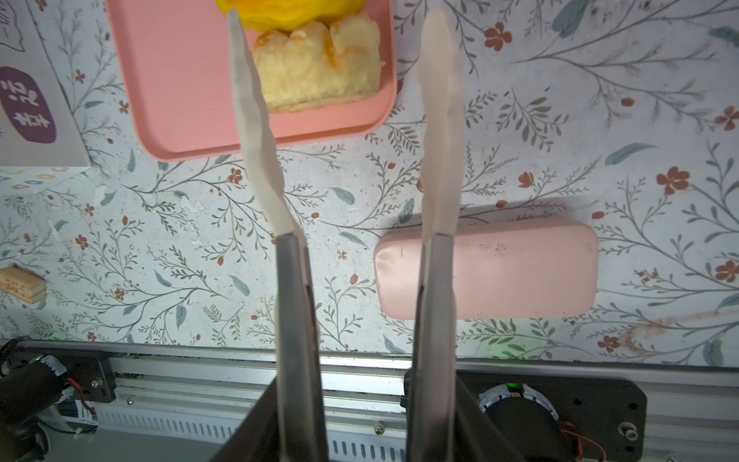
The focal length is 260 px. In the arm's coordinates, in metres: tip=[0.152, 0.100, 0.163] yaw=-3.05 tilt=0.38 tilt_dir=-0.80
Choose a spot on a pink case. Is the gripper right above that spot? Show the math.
Pink case: at (499, 272)
Going straight down, the gripper lands at: (401, 263)
Error right in the picture ≈ 0.074 m
Error up in the picture ≈ -0.001 m
Picture right, in the arm's axes = (cos(yaw), sin(yaw)) = (cos(-3.05), sin(-3.05)) = (-0.996, -0.091)
Picture up, in the arm's axes = (-sin(yaw), cos(yaw)) = (0.091, -0.996)
Move = error right * picture right + error up * picture up = 0.074 * (-0.996, -0.091) + (-0.001) * (0.091, -0.996) = (-0.074, -0.006) m
New position = tip + move = (0.152, 0.100) + (-0.074, -0.006) = (0.078, 0.094) m
Length of the move = sqrt((-0.074)^2 + (-0.006)^2) = 0.074 m
Lined up (within 0.02 m)? 0.074 >= 0.02, so no
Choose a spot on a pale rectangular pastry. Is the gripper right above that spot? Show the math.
Pale rectangular pastry: at (316, 67)
Going straight down, the gripper lands at: (401, 263)
Error right in the picture ≈ -0.054 m
Error up in the picture ≈ 0.132 m
Picture right, in the arm's axes = (cos(yaw), sin(yaw)) = (cos(-3.05), sin(-3.05)) = (-0.996, -0.091)
Picture up, in the arm's axes = (-sin(yaw), cos(yaw)) = (0.091, -0.996)
Move = error right * picture right + error up * picture up = -0.054 * (-0.996, -0.091) + 0.132 * (0.091, -0.996) = (0.066, -0.127) m
New position = tip + move = (0.152, 0.100) + (0.066, -0.127) = (0.218, -0.027) m
Length of the move = sqrt(0.066^2 + (-0.127)^2) = 0.143 m
Lined up (within 0.02 m)? 0.143 >= 0.02, so no
